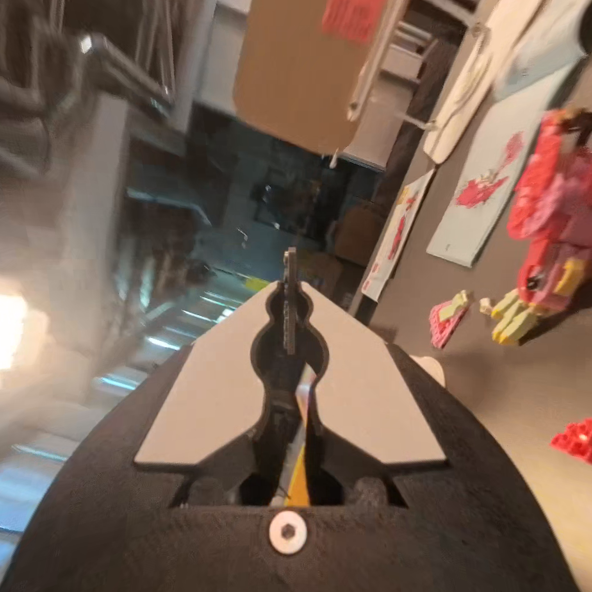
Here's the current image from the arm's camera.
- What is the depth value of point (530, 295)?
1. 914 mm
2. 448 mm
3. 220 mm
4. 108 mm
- 3
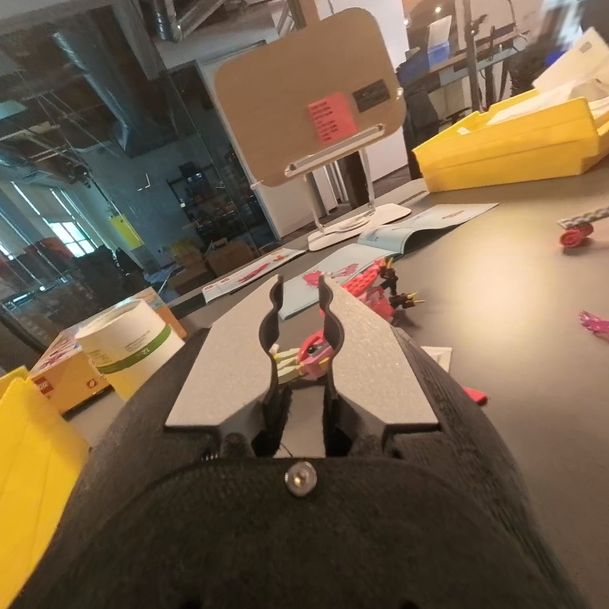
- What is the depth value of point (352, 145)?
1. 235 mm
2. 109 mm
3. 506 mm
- 3
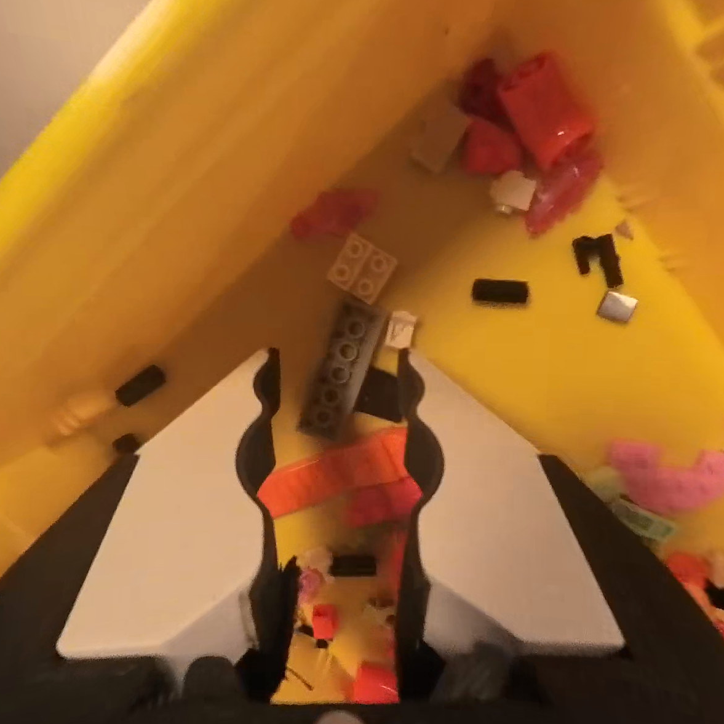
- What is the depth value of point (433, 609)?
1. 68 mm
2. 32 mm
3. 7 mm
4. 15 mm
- 1
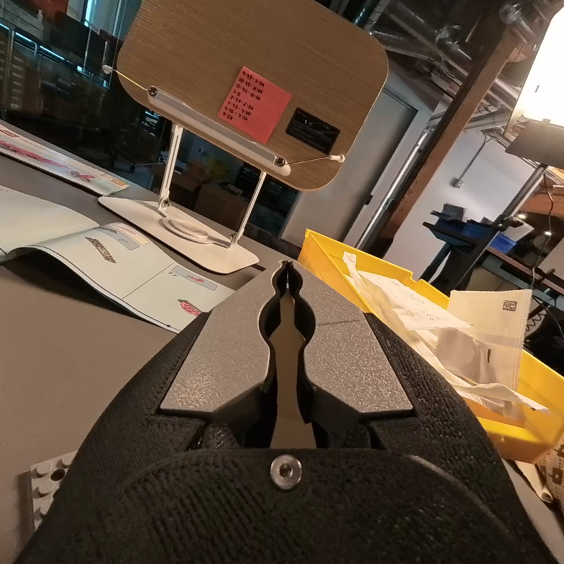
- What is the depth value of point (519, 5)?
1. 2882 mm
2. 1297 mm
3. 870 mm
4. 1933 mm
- 4
